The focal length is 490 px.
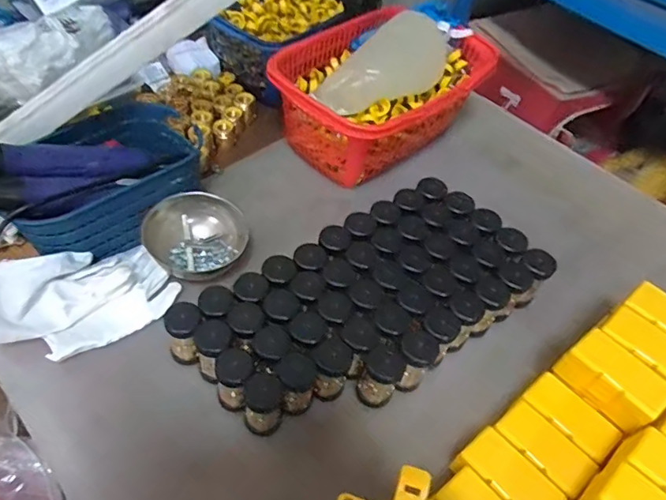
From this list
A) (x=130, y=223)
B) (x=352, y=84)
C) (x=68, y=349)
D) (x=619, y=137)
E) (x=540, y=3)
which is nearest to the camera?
(x=68, y=349)

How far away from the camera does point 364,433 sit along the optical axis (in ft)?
1.536

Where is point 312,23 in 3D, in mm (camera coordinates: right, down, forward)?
(-34, -322, 744)

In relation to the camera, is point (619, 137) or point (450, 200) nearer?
point (450, 200)

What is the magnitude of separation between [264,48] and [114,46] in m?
0.226

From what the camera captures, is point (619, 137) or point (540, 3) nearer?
point (540, 3)

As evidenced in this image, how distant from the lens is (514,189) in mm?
682

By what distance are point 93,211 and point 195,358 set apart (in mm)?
187

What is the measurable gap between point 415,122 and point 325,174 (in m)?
0.131

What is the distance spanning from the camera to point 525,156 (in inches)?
28.61

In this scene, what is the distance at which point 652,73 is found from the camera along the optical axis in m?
1.569

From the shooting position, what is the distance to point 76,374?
0.451 meters

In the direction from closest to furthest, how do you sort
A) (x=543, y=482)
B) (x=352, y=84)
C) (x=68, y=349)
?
(x=543, y=482), (x=68, y=349), (x=352, y=84)

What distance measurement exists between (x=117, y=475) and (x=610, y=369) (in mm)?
449

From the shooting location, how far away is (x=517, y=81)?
1.425 meters

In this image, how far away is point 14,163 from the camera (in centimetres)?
48.4

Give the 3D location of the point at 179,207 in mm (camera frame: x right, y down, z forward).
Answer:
(-175, -47, 551)

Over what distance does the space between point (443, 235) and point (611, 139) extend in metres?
1.385

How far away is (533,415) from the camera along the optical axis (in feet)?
1.486

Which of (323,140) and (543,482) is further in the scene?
(323,140)

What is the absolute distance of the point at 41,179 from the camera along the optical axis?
1.641ft

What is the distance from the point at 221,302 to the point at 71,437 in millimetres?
187

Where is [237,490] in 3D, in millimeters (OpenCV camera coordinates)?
(-88, 222, 429)
